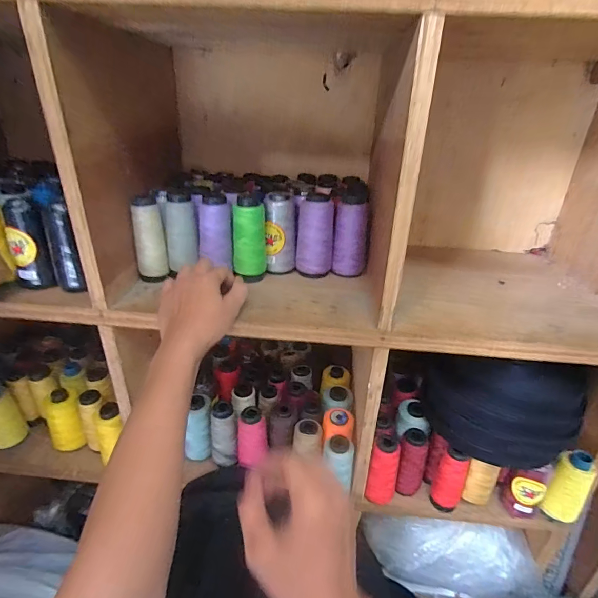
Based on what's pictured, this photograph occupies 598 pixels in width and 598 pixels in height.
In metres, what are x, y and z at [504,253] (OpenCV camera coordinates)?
(0.372, -0.082, 0.682)

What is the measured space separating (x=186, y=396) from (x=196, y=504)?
32.3 centimetres

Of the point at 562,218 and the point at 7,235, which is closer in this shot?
the point at 7,235

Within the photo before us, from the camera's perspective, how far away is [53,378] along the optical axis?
0.653 metres

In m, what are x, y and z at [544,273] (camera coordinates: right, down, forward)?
(0.402, -0.041, 0.615)

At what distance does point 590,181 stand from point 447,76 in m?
0.274

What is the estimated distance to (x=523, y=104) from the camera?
23.05 inches

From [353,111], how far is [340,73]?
0.058 m

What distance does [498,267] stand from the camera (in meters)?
0.626

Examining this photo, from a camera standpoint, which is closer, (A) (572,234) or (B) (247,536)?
(B) (247,536)

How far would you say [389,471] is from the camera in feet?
1.805

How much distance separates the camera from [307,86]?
60.7 centimetres

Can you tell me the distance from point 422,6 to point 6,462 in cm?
86.6

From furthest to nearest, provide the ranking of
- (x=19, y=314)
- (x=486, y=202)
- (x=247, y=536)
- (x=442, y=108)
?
(x=486, y=202), (x=442, y=108), (x=19, y=314), (x=247, y=536)

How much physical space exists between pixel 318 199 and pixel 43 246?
35.5 cm

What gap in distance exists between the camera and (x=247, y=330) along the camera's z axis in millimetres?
443

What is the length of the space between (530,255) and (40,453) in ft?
3.105

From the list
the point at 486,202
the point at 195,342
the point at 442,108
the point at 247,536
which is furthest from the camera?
the point at 486,202

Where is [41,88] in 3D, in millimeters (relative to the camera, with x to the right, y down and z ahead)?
(-233, -191, 341)

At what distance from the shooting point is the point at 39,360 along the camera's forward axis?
0.711 m

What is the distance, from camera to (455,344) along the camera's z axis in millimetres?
437

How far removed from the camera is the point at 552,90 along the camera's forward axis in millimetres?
570

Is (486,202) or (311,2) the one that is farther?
(486,202)
